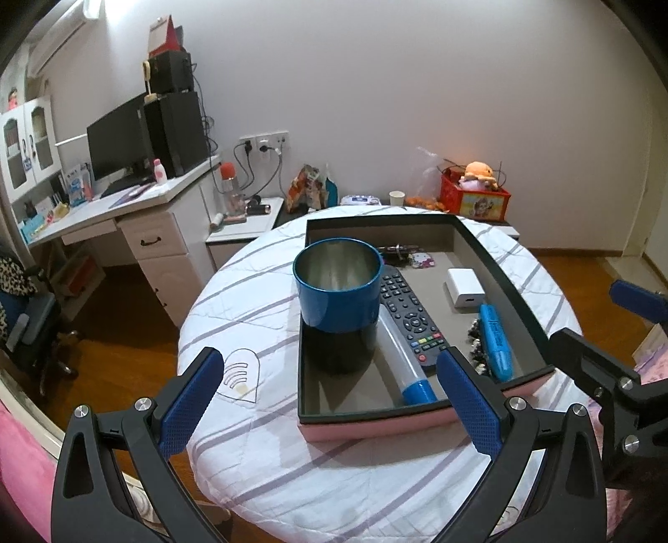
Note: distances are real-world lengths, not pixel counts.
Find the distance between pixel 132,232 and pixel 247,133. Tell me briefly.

Pixel 132,232 and pixel 247,133 are 70.1 cm apart.

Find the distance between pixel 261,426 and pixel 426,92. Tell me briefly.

Pixel 261,426 and pixel 426,92 are 132.1 cm apart.

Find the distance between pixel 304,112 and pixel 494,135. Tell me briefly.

Pixel 304,112 and pixel 494,135 are 97.7 cm apart.

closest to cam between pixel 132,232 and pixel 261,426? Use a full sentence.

Of pixel 132,232 and pixel 261,426, nearest the camera position is pixel 261,426.

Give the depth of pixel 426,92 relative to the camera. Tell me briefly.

The range from the camera to pixel 426,92 is 91.3 cm.

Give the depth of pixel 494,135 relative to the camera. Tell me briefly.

The depth of pixel 494,135 is 99.4 cm.

